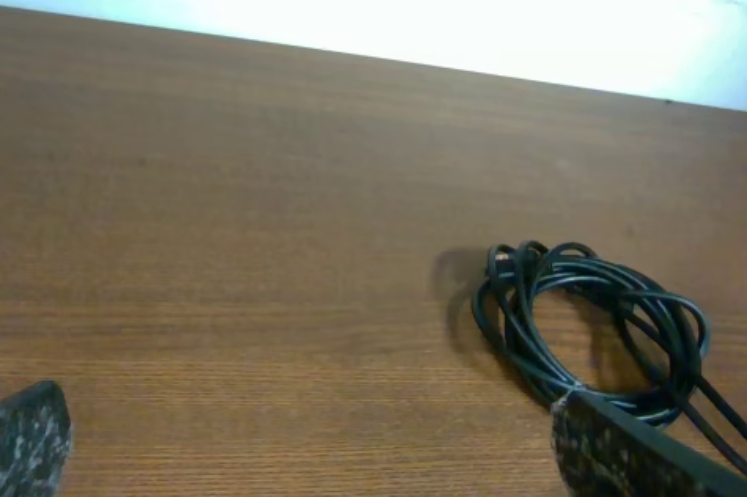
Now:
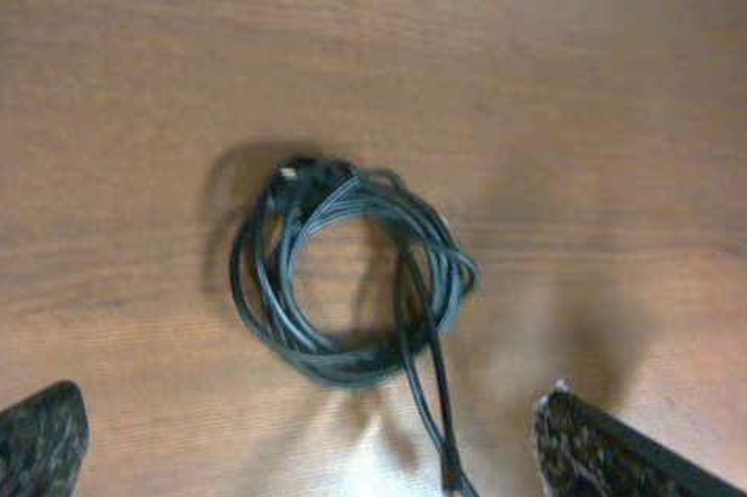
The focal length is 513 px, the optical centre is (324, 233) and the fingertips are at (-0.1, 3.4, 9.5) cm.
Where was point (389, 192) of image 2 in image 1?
[590, 260]
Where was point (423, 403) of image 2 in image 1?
[719, 438]
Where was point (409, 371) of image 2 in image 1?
[687, 409]
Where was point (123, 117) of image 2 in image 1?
[363, 232]
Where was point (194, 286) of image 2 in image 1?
[445, 344]
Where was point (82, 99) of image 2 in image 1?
[333, 222]
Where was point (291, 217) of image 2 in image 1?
[519, 280]
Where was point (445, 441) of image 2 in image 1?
out of view
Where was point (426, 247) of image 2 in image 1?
[641, 299]
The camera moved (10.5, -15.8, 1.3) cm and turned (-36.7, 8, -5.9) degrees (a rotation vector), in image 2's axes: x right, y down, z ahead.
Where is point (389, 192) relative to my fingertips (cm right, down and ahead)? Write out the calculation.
Match in image 1: (590, 260)
Lens distortion: small
Corrected for the turn = (590, 260) rotated by (36.7, -8, 5.9) degrees = (553, -68)
Disparity in y = -68 - 192 = -260 px
Pixels from centre = -68 - 233 = -301 px
Depth = (focal length · move down - pixels from centre · move ahead) / disparity = (513 · (-15.8) - (-301) · 1.3) / (-260) = (-8105.4 - (-391.3)) / (-260) = -7714.1 / (-260) = 29.7 cm
Right of the camera = (x - centre x) · depth / focal length = (389 - 324) · 29.7 / 513 = 3.8 cm
Down from the camera = (y - centre y) · depth / focal length = (192 - 233) · 29.7 / 513 = -2.4 cm
From the fingertips = (right, down, depth) - fingertips = (3.8, -2.4, 29.7) - (-0.1, 3.4, 9.5) = (3.9, -5.8, 20.2) cm
If I closed now, would that point be between the fingertips? no
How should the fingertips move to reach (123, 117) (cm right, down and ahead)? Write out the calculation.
Match in image 1: (363, 232)
Lens distortion: small
Corrected for the turn = (363, 232) rotated by (36.7, -8, 5.9) degrees = (310, -149)
Disparity in y = -149 - 117 = -266 px
Pixels from centre = -149 - 233 = -382 px
Depth = (focal length · move down - pixels from centre · move ahead) / disparity = (513 · (-15.8) - (-382) · 1.3) / (-266) = (-8105.4 - (-496.6)) / (-266) = -7608.8 / (-266) = 28.6 cm
Right of the camera ≈ -11.3 cm
Down from the camera ≈ -6.6 cm
From the fingertips = (right, down, depth) - fingertips = (-11.3, -6.6, 28.6) - (-0.1, 3.4, 9.5) = (-11.2, -10.0, 19.1) cm
If I closed now, would that point be between the fingertips? no
